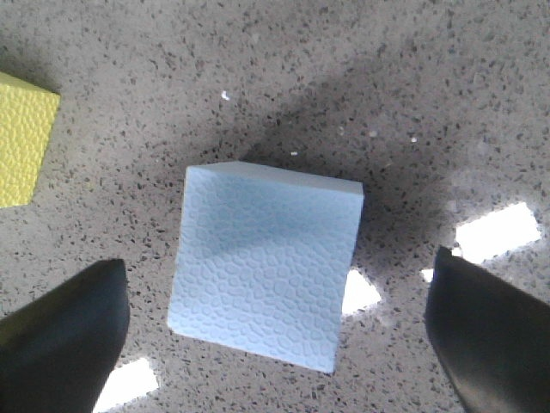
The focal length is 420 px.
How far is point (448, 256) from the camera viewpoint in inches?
3.72

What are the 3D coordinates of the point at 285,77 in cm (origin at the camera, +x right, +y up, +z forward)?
(0.5, 5.0, 19.4)

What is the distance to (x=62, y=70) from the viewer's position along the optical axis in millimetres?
215

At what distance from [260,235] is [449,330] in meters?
0.066

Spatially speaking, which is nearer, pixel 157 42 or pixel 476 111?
pixel 476 111

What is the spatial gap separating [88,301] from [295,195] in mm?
72

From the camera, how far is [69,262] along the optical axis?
0.222 m

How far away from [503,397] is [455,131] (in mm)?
129

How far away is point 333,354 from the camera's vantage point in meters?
0.137

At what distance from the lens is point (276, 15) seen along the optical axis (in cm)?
19.3

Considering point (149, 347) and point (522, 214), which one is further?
point (149, 347)

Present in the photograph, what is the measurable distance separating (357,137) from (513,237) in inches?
3.09

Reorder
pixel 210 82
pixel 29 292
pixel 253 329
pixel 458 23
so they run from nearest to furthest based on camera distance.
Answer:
pixel 253 329 → pixel 458 23 → pixel 210 82 → pixel 29 292

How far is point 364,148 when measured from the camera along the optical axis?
0.189 m

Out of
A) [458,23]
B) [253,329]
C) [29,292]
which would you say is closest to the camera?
[253,329]

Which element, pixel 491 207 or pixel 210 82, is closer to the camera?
pixel 491 207

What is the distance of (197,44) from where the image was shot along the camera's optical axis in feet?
0.661

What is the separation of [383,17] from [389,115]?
0.042 m

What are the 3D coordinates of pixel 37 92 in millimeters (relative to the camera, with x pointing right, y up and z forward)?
(-112, 45, 200)

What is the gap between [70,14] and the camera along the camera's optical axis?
21.3 cm

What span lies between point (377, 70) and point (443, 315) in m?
0.123

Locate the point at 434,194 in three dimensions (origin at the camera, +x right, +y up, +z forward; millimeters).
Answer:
(69, -3, 185)

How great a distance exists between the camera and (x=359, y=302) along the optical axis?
7.66 inches
